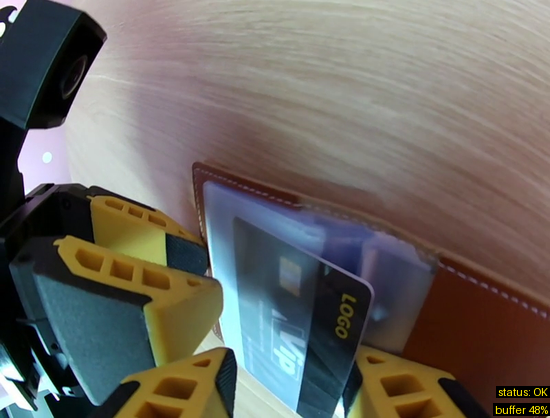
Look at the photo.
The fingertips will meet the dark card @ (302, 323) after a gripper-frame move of 0.4cm right, 1.4cm up and 0.5cm forward.
